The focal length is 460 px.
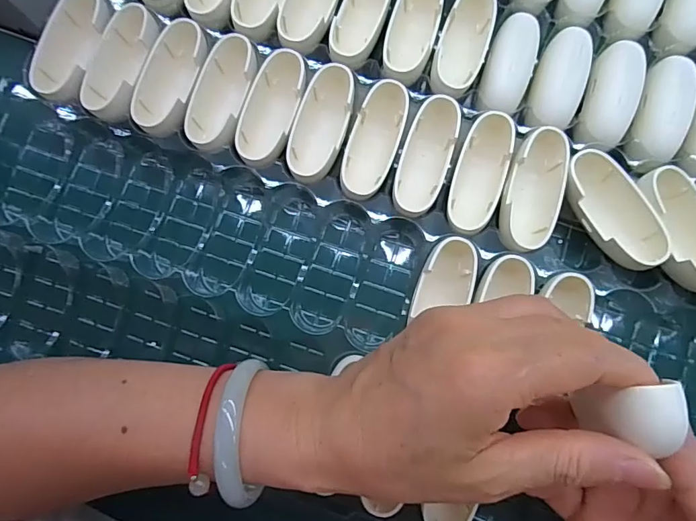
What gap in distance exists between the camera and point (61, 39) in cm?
27.6

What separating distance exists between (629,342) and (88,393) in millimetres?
278

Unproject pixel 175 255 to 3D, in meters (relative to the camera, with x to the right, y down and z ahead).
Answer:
(-0.104, -0.003, 0.278)

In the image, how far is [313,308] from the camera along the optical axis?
10.66 inches

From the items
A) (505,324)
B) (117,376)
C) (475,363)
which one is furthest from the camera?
(117,376)

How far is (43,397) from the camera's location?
0.199 m

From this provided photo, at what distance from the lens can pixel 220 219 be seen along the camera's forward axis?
27.7cm

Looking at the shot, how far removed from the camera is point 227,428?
18.2 centimetres

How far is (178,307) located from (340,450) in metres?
0.147

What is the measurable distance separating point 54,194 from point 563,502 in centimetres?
32.2

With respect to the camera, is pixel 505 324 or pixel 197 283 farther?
pixel 197 283

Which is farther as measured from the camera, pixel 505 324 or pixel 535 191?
pixel 535 191

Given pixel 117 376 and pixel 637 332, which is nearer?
pixel 117 376

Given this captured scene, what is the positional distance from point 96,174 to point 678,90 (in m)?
0.343

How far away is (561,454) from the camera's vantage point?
0.160 metres

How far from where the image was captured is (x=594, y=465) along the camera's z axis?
0.517ft

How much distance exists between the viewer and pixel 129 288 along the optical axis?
27.4 centimetres

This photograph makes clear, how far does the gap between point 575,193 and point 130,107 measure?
251 millimetres

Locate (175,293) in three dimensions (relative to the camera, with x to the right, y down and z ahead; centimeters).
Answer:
(-10.2, 2.0, 27.3)

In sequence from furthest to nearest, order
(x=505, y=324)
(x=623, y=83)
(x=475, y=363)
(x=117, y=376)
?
(x=623, y=83) > (x=117, y=376) > (x=505, y=324) > (x=475, y=363)

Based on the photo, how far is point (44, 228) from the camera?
27.9 cm

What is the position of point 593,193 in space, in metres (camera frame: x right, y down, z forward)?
(0.140, -0.039, 0.264)

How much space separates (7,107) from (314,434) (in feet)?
0.860
